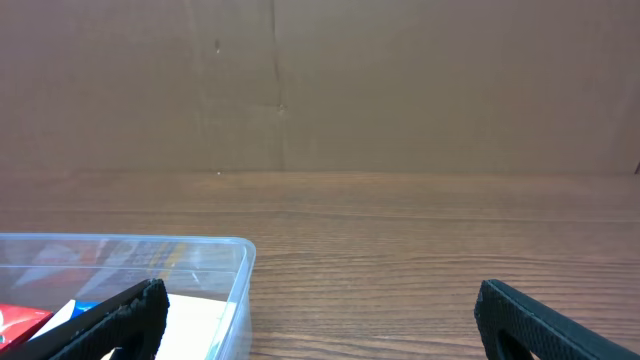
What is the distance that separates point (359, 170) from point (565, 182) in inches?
14.45

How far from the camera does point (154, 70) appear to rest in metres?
0.571

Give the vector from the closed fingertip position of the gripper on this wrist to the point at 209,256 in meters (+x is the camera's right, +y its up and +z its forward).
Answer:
(-0.092, -0.032, 0.183)

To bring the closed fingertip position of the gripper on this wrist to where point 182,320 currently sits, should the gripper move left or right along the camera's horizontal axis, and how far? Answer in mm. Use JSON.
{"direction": "left", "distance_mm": 111}

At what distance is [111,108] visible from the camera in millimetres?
607

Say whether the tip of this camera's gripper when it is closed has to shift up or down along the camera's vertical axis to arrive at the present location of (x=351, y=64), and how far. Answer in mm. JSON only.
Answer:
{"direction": "up", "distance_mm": 228}

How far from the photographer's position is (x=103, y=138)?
0.635 meters

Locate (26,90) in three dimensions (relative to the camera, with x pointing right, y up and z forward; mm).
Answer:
(-543, 165, 600)

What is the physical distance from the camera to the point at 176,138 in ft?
2.053

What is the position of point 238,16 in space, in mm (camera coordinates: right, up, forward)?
(-128, 265, 526)

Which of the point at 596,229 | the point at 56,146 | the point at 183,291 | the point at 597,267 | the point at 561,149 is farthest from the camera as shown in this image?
the point at 56,146

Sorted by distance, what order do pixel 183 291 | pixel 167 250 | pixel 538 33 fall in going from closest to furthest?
pixel 167 250
pixel 183 291
pixel 538 33

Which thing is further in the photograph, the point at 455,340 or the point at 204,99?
the point at 204,99

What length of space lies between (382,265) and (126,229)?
36.5 centimetres

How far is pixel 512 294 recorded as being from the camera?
79mm

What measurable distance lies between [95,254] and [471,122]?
583mm

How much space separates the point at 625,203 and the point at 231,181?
65.2 cm

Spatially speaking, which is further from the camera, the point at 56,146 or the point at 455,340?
the point at 56,146

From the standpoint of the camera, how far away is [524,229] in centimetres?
44.7

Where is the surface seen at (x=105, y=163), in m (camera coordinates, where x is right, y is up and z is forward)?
(-0.432, 0.031, 0.658)

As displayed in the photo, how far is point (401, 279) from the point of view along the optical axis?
0.366m

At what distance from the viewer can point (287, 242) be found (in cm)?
43.5

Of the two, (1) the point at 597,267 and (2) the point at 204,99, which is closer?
(1) the point at 597,267

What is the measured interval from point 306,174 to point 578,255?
0.427 metres

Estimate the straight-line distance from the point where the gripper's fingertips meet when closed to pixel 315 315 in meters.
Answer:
0.251

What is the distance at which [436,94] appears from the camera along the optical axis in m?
0.562

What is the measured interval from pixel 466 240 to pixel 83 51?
0.693m
